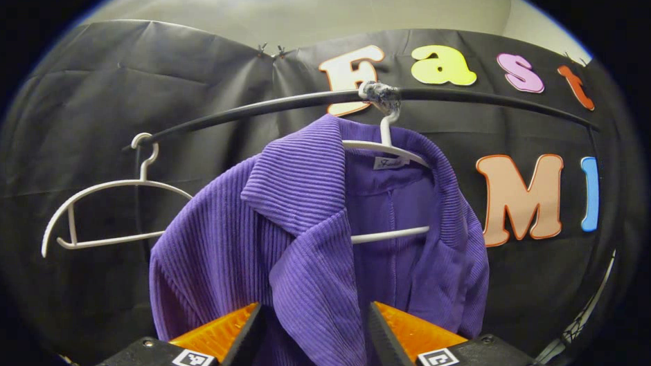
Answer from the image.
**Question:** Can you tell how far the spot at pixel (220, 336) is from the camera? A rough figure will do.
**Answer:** 7 centimeters.

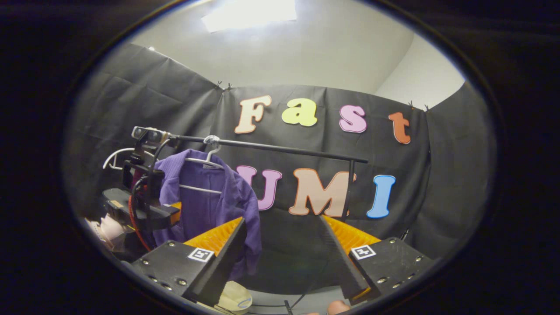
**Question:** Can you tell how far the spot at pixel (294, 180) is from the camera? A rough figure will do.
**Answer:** 78 centimeters.

